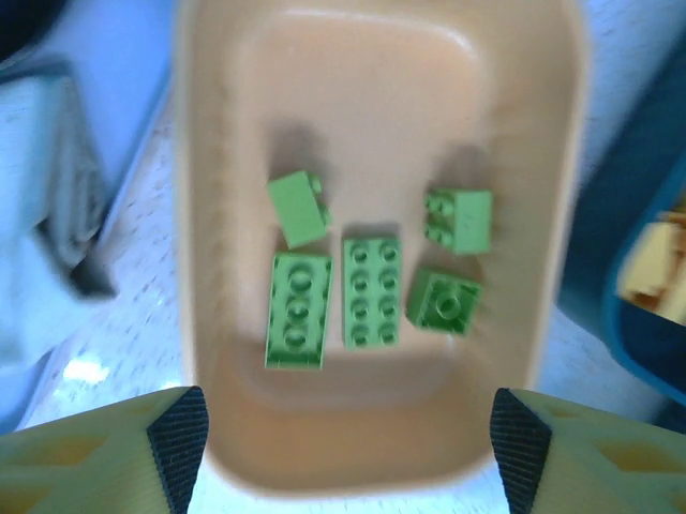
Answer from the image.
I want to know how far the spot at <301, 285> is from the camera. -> ~22.4 centimetres
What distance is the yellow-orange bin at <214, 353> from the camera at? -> ~20.6 centimetres
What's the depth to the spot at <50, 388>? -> ~22.4 centimetres
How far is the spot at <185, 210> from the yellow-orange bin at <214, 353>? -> ~8.3 centimetres
